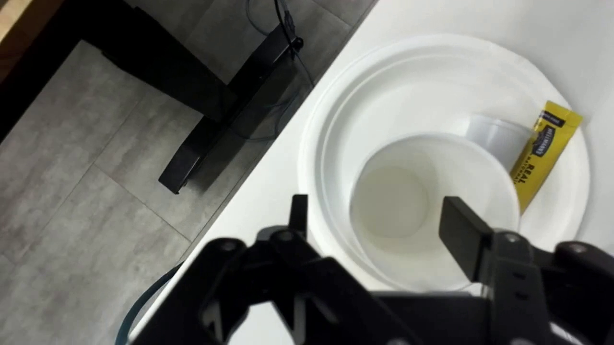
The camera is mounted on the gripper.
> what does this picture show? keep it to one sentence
a black gripper is positioned around a white cup or bowl on a plate, next to a yellow packet.
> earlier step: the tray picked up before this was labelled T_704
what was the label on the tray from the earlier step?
it was T_704
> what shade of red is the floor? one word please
grey
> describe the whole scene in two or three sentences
a black gripper is reaching over a white table with a white plate on it, and the plate holds a white cup or bowl, a smaller whitish item and a yellow packet. beyond the table edge there's a grey tiled floor with a black metal leg or foot and some dark cables.
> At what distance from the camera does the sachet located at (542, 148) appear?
Approximately 0.27 m
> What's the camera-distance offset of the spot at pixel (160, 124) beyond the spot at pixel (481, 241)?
Approximately 1.09 m
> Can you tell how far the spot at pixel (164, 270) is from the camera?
Approximately 1.20 m
